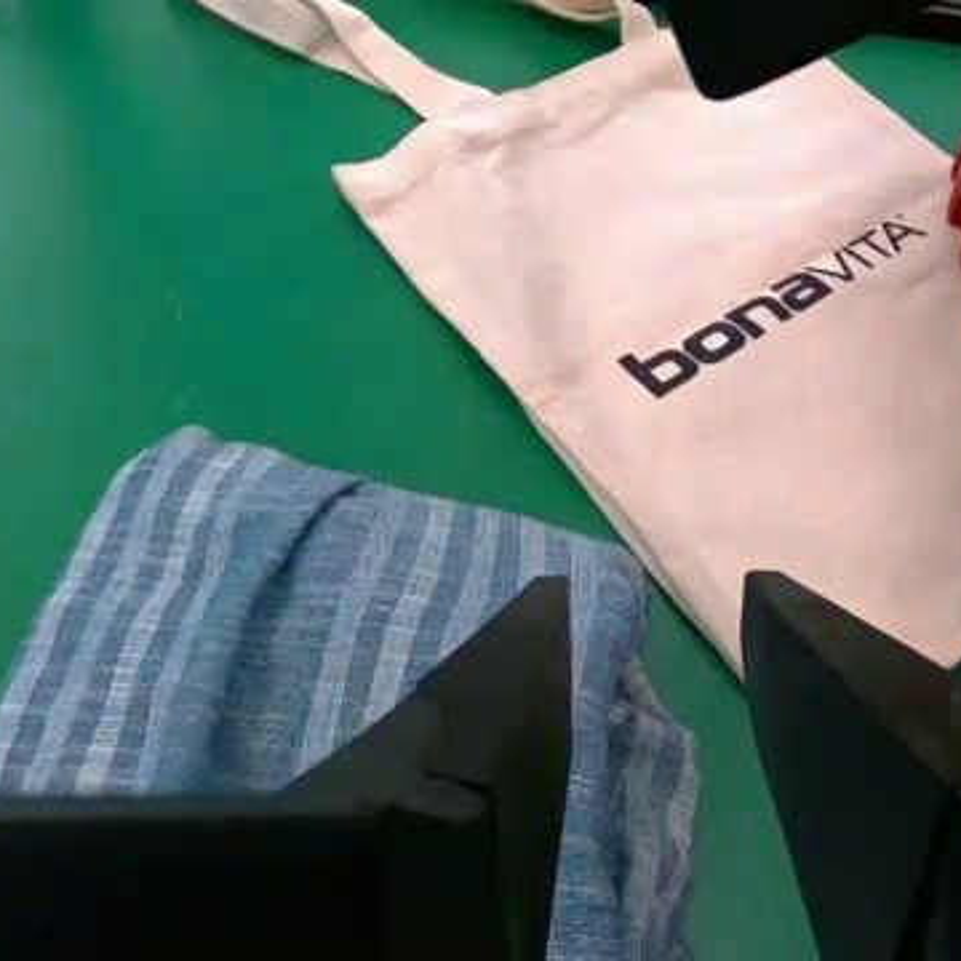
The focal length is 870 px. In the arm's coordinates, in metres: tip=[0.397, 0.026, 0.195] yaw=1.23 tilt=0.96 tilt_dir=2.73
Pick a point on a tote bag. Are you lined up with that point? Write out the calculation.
Tote bag: at (754, 375)
Spot straight below the gripper: (540, 890)
Offset right in the image: about 0.089 m
Offset up in the image: about 0.207 m
Image right, in the arm's axes = (cos(yaw), sin(yaw)) = (cos(1.23), sin(1.23)) = (0.334, 0.942)
Image up, in the arm's axes = (-sin(yaw), cos(yaw)) = (-0.942, 0.334)
Move = offset right * image right + offset up * image up = 0.089 * (0.334, 0.942) + 0.207 * (-0.942, 0.334) = (-0.165, 0.153) m
Goal = tip + move = (0.397, 0.026) + (-0.165, 0.153) = (0.232, 0.179) m
Length of the move = sqrt((-0.165)^2 + 0.153^2) = 0.225 m
Lined up (within 0.02 m)? 0.225 >= 0.02, so no
